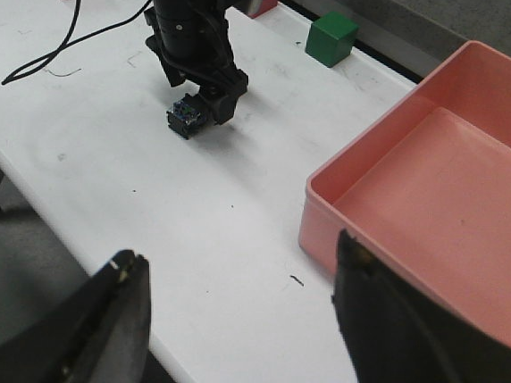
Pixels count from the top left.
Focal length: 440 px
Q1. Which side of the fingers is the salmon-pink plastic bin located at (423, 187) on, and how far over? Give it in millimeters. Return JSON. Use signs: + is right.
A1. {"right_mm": 212}

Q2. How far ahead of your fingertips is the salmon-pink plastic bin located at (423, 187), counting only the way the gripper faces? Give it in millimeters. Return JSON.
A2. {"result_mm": 361}

